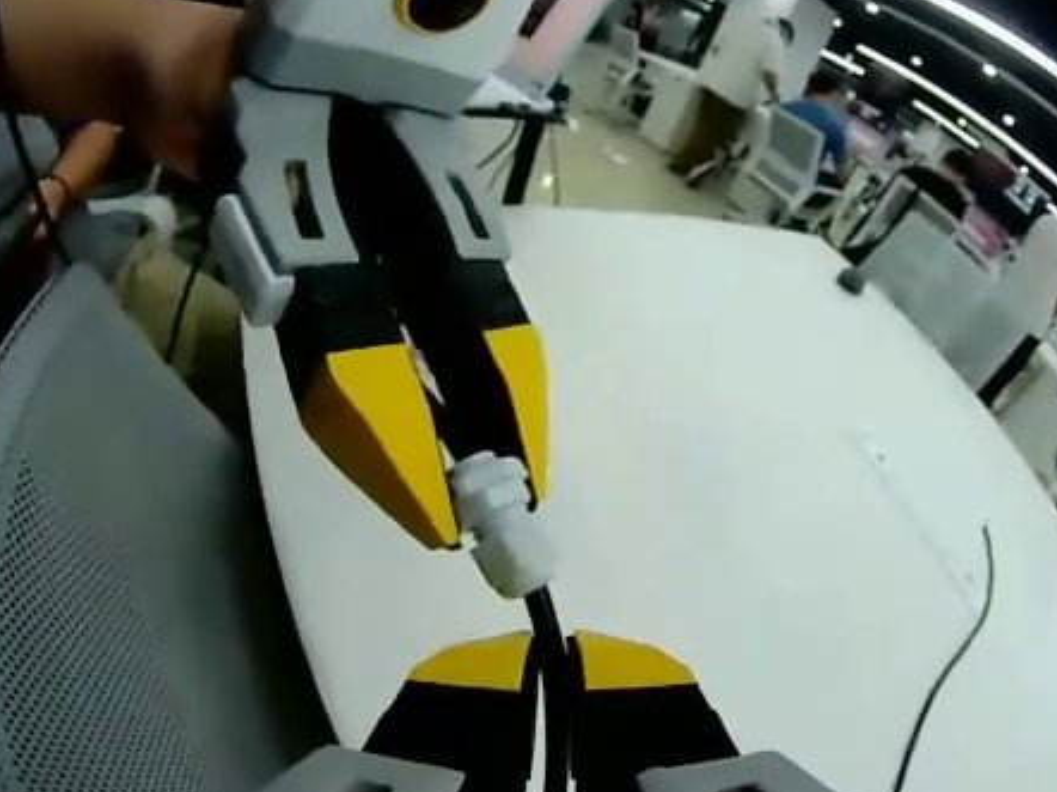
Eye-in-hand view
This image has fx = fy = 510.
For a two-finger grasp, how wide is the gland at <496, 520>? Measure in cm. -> ~1.6 cm
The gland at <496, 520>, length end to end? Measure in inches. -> ~1.4 in
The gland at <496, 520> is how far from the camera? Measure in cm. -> ~11.0 cm
